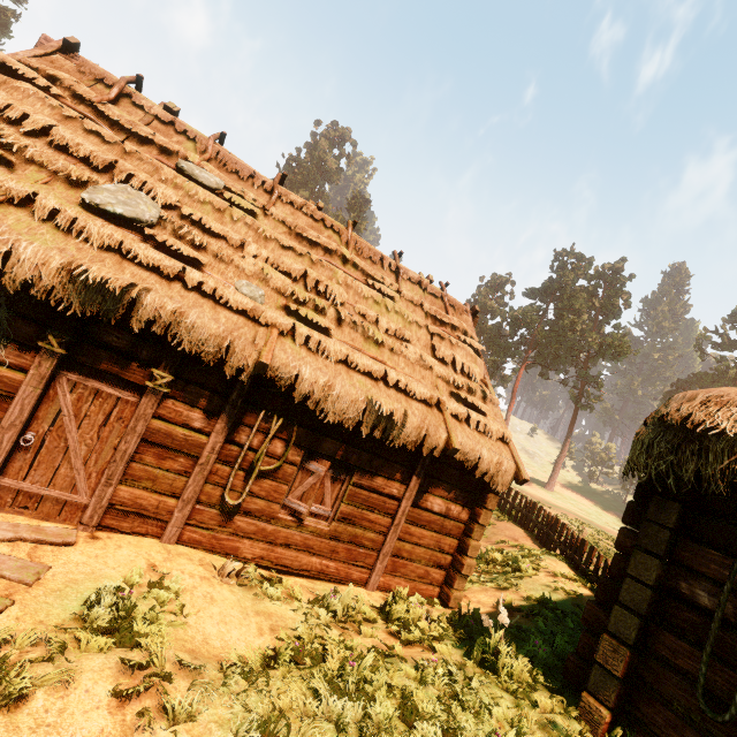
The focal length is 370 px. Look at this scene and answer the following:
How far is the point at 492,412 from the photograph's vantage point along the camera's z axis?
9398 millimetres

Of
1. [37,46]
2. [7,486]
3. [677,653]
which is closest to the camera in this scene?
[677,653]

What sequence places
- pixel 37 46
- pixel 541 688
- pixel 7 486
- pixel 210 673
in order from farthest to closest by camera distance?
pixel 37 46, pixel 7 486, pixel 541 688, pixel 210 673

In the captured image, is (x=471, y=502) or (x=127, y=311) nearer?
(x=127, y=311)

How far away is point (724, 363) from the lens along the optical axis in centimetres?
4988

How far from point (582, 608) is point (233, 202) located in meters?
12.2

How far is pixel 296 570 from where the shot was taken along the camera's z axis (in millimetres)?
6906

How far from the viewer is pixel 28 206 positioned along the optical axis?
17.1ft

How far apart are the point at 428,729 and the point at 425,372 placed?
617cm

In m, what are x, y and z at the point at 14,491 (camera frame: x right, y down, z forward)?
(-5.08, 1.76, 5.29)

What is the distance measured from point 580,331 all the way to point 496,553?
5223 cm

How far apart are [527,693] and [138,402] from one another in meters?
6.78

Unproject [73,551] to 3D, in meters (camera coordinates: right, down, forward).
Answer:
(-3.88, 2.40, 4.84)

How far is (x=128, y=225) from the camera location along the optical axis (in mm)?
6102

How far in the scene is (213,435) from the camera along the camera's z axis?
6.09m

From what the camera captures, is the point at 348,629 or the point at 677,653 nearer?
the point at 677,653

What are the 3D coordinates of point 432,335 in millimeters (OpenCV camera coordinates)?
(1759, -903, 10141)

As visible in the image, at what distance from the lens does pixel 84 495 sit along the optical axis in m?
5.60

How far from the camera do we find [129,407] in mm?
5762

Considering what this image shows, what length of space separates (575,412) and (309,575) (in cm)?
5683

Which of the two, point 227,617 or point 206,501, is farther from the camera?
point 206,501

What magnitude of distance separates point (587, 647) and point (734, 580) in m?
1.94

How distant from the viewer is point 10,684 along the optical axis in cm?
258
